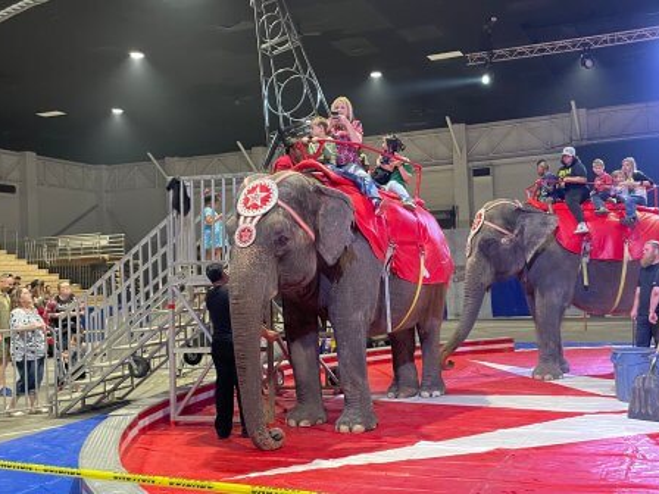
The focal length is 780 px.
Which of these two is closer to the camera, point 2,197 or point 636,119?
point 636,119

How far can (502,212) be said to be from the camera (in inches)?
347

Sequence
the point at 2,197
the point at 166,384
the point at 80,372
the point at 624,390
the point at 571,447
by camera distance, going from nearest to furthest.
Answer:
the point at 571,447
the point at 624,390
the point at 80,372
the point at 166,384
the point at 2,197

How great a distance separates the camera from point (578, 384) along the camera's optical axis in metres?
8.15

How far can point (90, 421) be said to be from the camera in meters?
8.38

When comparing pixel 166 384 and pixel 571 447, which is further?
pixel 166 384

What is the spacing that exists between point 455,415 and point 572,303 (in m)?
3.09

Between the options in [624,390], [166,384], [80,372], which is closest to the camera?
[624,390]

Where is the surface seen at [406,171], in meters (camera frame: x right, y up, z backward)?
(0.82, 0.81, -8.24)

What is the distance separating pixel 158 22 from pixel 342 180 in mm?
11158

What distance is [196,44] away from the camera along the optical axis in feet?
58.4

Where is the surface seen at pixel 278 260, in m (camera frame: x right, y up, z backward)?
(-0.36, -0.10, -5.60)

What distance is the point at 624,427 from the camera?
19.1 ft

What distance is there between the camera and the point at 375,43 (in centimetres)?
1825

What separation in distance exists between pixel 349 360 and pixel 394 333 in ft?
5.23

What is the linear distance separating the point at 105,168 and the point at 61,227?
10.7 ft

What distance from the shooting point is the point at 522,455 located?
16.7ft

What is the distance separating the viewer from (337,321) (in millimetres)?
6022

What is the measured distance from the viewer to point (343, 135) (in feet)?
22.8

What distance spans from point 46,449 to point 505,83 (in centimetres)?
1797

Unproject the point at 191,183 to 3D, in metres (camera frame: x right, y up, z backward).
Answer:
(-1.30, 0.61, -7.50)

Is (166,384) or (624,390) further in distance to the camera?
(166,384)

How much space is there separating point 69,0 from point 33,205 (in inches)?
715
